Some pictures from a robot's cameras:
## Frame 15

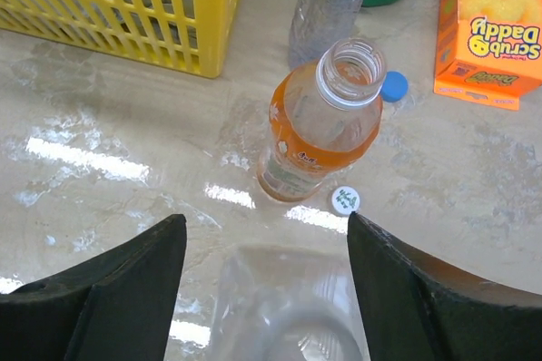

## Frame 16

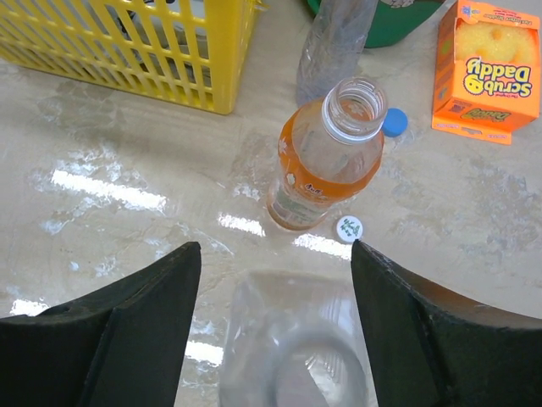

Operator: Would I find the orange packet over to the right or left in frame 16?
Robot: Right
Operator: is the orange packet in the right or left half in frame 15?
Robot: Right
